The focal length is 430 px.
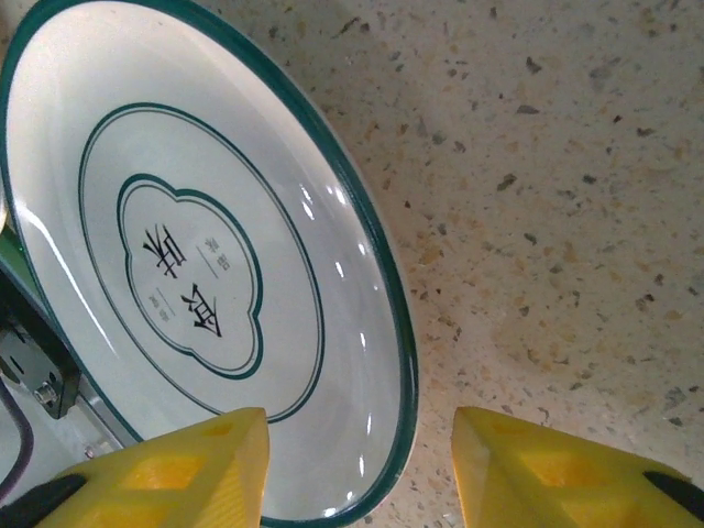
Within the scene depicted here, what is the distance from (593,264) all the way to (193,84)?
3.99 inches

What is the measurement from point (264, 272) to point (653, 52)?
0.101 m

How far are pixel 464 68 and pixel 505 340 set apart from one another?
60 mm

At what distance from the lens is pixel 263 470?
89 millimetres

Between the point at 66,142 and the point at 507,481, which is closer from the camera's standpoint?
the point at 507,481

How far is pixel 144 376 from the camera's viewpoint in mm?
189

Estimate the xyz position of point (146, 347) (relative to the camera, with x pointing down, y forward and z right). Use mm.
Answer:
(33, 182, -88)

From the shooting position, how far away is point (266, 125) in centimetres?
9.9

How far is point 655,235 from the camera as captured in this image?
7.8 centimetres

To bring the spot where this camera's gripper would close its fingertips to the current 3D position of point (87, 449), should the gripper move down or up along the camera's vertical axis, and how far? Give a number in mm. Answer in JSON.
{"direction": "down", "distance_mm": 91}

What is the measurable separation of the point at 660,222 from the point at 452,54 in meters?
0.050

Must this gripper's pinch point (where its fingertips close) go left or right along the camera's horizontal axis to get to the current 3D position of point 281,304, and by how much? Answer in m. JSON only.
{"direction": "left", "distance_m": 0.023}

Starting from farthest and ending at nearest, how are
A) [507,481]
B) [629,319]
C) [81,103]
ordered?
[81,103]
[629,319]
[507,481]

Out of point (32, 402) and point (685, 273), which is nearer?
point (685, 273)

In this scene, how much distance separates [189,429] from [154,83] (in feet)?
0.300

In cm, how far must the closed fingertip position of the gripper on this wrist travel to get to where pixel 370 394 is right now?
2.5

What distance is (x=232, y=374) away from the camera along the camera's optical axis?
156 mm

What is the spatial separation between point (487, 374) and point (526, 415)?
0.013 m

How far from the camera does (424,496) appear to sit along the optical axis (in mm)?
136

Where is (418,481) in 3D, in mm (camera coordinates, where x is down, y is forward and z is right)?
(67, 135, 20)

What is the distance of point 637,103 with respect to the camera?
0.072 metres

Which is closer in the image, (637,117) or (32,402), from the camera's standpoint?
(637,117)

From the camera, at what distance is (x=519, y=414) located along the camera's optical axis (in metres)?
0.107

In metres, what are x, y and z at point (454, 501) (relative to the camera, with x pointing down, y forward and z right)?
(0.071, 0.130, 0.031)

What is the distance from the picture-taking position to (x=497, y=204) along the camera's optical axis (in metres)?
0.090

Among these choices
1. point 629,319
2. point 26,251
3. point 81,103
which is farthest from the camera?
point 26,251

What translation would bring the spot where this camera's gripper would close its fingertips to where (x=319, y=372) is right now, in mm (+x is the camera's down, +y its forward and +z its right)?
(-3, 38, -12)
